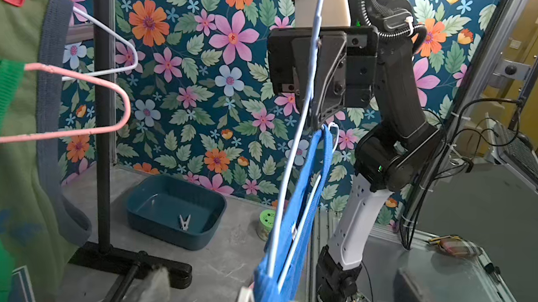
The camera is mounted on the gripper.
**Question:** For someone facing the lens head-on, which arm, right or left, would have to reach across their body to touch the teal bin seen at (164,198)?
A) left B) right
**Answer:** A

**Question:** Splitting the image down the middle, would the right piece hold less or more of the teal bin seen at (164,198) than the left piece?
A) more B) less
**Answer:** B

